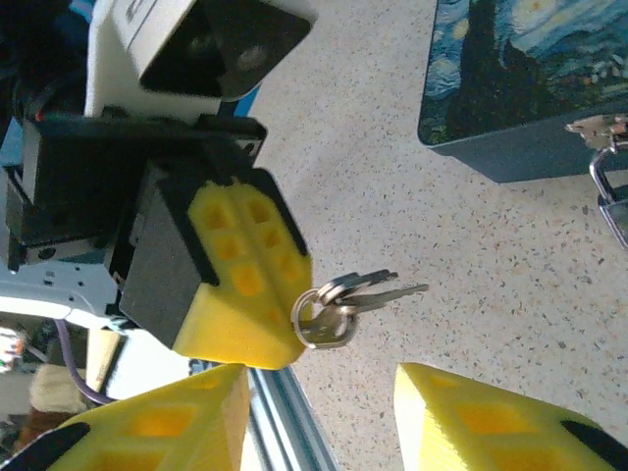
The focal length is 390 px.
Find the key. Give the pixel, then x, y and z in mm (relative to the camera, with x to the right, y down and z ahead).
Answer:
[375,300], at (18, 19, 116)

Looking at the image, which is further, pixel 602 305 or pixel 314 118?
pixel 314 118

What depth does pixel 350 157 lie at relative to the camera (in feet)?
1.272

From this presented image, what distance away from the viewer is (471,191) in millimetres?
269

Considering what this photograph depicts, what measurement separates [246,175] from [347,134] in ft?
0.908

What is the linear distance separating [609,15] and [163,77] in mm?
170

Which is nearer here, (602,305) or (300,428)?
(602,305)

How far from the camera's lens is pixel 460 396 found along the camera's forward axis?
0.071m

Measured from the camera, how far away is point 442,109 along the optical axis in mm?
209

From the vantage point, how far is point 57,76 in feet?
0.522

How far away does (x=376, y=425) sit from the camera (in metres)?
0.287

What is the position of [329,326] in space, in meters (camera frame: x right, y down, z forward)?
(0.004, 0.026, 0.117)

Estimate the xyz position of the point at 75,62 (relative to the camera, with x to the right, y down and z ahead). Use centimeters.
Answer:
(-10.4, -7.6, 16.4)

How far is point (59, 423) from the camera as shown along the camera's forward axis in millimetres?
2973

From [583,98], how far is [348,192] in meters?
0.238

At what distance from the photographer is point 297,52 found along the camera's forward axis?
54.4cm

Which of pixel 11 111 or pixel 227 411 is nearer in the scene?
pixel 227 411

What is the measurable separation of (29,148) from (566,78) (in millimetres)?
197
